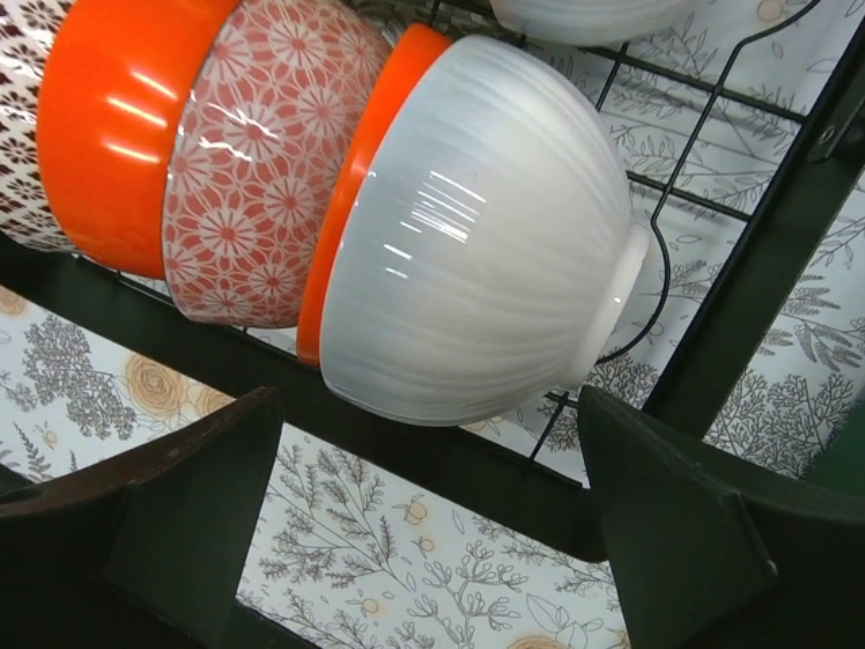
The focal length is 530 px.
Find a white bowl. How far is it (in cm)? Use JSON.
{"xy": [491, 256], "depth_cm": 11.8}
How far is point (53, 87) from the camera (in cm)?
13.7
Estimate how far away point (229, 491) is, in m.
0.111
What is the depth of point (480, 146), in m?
0.116
